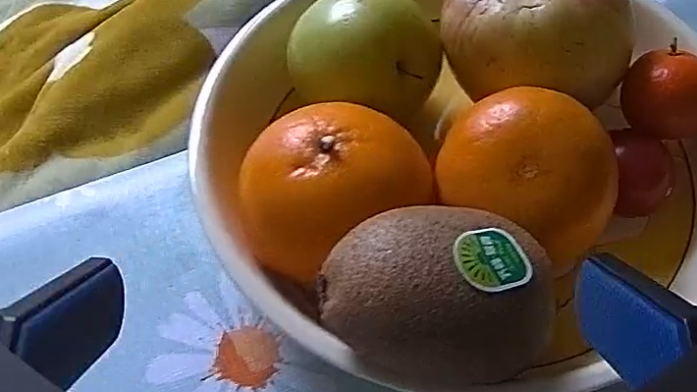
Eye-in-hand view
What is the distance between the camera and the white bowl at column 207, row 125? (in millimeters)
Depth: 251 mm.
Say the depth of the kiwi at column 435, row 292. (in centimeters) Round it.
17 cm from the camera.
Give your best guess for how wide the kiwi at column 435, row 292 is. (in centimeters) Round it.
About 6 cm.
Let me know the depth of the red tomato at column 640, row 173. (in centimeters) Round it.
Looks like 24 cm.
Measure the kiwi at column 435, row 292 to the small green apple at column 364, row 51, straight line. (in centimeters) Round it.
I'd say 10 cm.
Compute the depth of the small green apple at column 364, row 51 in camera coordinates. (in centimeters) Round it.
Roughly 25 cm from the viewpoint.
